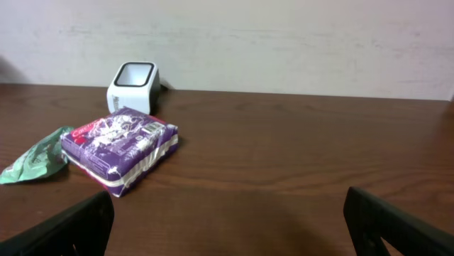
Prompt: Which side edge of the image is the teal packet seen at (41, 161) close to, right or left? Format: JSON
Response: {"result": "left"}

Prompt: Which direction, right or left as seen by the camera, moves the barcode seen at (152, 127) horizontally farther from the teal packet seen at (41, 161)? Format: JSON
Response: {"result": "right"}

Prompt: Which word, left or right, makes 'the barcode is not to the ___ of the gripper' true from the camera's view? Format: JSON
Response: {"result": "right"}

